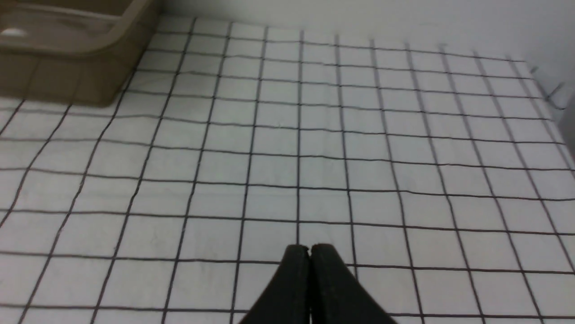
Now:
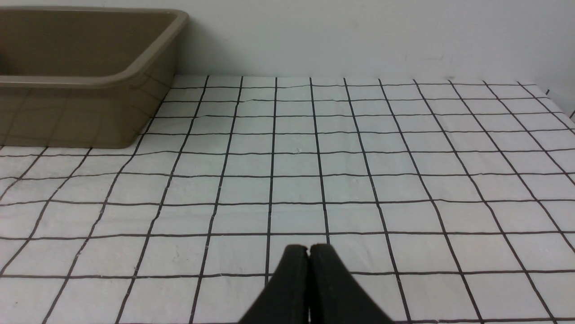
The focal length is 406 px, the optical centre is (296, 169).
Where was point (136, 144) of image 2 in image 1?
[117, 103]
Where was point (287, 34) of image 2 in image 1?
out of view
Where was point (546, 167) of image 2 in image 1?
[511, 161]
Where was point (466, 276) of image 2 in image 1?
[416, 271]
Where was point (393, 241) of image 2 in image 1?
[356, 233]
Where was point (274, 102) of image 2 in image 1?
[261, 60]
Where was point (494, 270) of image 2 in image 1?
[442, 268]
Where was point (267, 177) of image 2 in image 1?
[246, 154]
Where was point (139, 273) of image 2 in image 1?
[118, 254]
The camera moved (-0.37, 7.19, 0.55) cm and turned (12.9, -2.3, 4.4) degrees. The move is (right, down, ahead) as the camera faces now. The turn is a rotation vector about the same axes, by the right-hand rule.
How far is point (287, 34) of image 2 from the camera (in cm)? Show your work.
In image 1: out of view, so can't triangulate
Depth by eye ≈ 54.8 cm
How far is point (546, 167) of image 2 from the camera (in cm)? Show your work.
In image 1: (511, 161)
Lens distortion: small
Corrected for the turn = (511, 161) rotated by (-12.9, 2.3, -4.4) degrees = (538, 236)
Parallax in y = 236 − 167 = 69 px
Pixels from centre = 236 − 169 = 67 px
Depth = (focal length × move down − pixels from centre × move ahead) / parallax = (406 × 7.19 − 67 × 0.55) / 69 = (2919.14 − 36.85) / 69 = 2882.29 / 69 = 41.8 cm
